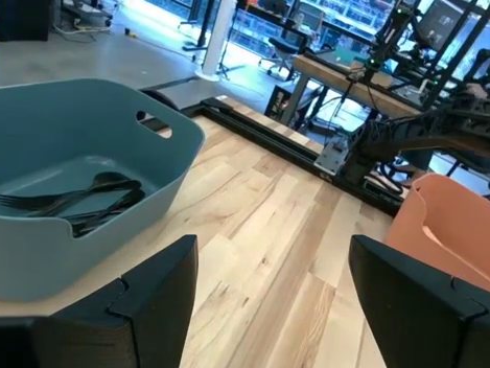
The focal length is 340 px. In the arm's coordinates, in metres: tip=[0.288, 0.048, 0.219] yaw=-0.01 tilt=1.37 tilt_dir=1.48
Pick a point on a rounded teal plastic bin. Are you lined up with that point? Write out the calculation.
Rounded teal plastic bin: at (18, 140)
Going straight down, the gripper lands: below the picture
Error right in the picture ≈ -0.221 m
Error up in the picture ≈ 0.268 m
Picture right, in the arm's axes = (cos(yaw), sin(yaw)) = (cos(-0.01), sin(-0.01)) = (1.000, -0.010)
Picture up, in the arm's axes = (-sin(yaw), cos(yaw)) = (0.010, 1.000)
Move = error right × picture right + error up × picture up = -0.221 × (1.000, -0.010) + 0.268 × (0.010, 1.000) = (-0.218, 0.270) m
Goal = tip + move = (0.288, 0.048) + (-0.218, 0.270) = (0.070, 0.318) m
Length of the move = √((-0.218)² + 0.270²) = 0.347 m
Lined up (within 0.02 m)? 0.347 ≥ 0.02, so no
